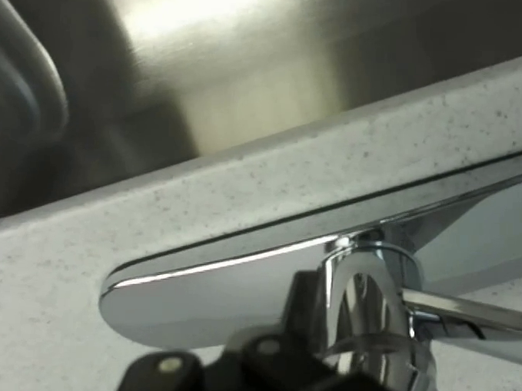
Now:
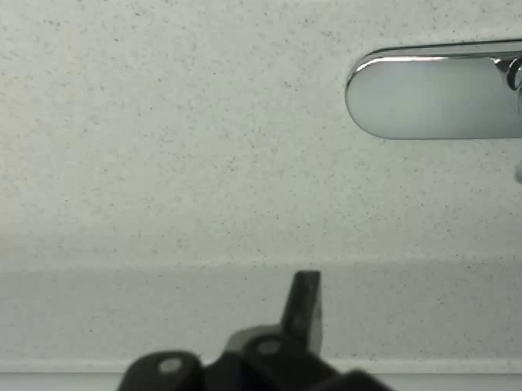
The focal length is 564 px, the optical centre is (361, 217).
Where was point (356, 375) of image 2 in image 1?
on the gripper
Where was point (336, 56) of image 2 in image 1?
[73, 282]
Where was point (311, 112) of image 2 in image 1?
[83, 337]
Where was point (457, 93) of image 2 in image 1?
[241, 297]
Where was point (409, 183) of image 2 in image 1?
hidden
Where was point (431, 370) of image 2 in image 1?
out of view
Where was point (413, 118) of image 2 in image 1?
[204, 328]
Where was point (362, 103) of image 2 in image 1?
[133, 321]
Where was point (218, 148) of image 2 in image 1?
out of view
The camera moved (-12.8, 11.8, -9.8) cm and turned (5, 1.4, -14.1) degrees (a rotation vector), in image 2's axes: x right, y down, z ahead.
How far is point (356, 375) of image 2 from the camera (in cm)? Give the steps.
Match in image 1: it moves with the camera, so can't triangulate
Estimated depth ≈ 9.9 cm
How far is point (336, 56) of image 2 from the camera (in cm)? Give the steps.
Match in image 1: (73, 282)
Lens distortion: small
With the camera's turn undone = (73, 282) rotated by (-5, -1.4, 14.1) degrees = (40, 257)
Parallax in x = 40 - 336 = -296 px
Pixels from centre = 40 - 361 = -321 px
Depth = (focal length * move right - pixels from centre * move ahead) / parallax = (564 * (-12.8) - (-321) * (-9.8)) / (-296) = (-7219.2 - 3145.8) / (-296) = -10365 / (-296) = 35.0 cm
